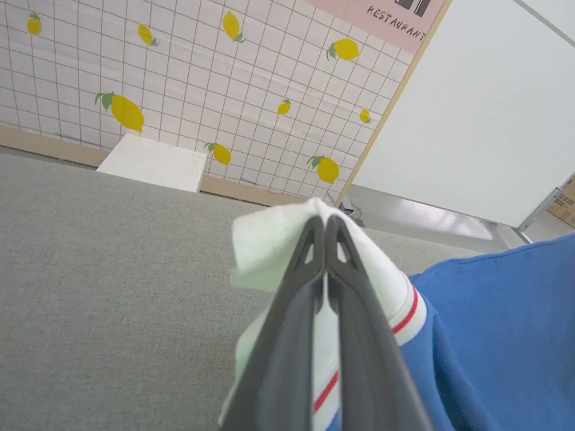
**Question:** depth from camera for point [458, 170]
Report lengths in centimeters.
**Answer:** 121.8 centimeters.

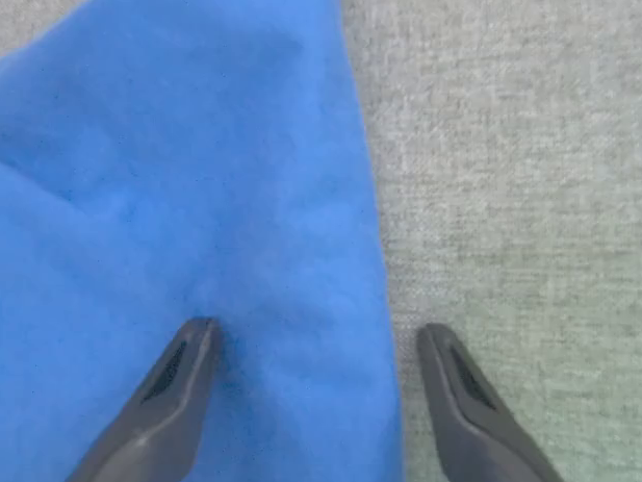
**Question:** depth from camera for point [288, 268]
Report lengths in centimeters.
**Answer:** 9.2 centimeters.

